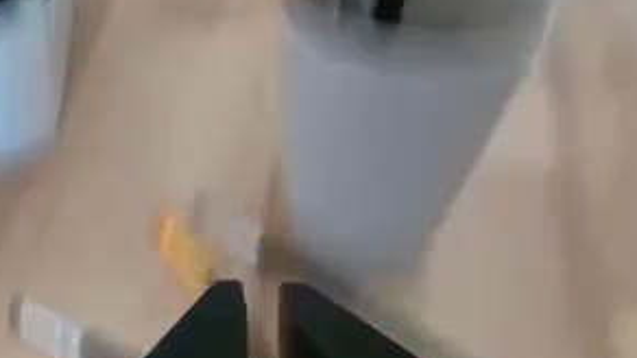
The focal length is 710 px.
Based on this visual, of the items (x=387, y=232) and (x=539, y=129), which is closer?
(x=387, y=232)

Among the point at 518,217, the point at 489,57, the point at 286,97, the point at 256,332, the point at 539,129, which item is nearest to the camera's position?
the point at 489,57

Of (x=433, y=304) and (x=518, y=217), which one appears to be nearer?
(x=433, y=304)

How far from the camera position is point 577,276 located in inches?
12.42

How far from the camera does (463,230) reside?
0.326m

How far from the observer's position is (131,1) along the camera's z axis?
42.8cm

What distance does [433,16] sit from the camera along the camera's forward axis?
0.274 meters

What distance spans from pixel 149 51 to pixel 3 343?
197mm

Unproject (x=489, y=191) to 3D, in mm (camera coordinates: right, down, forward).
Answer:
(77, 6, 346)

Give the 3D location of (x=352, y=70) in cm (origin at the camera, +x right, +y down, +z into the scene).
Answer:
(0.9, -3.2, 21.3)

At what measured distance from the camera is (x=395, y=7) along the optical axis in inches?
10.03

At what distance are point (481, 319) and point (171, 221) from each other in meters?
0.135

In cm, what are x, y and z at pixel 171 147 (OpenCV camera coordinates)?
(-7.3, -1.6, 34.3)

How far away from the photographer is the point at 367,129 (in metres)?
0.229

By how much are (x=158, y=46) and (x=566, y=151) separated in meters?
0.222

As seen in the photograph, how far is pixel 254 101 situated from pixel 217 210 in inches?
3.13

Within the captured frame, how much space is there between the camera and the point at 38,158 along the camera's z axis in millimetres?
326

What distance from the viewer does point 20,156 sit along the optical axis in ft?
1.050

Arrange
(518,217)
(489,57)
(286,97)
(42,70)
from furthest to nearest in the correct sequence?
(518,217) > (42,70) > (286,97) > (489,57)

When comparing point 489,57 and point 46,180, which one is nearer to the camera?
point 489,57

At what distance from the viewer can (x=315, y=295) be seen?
98 mm

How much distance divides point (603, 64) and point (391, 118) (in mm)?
247
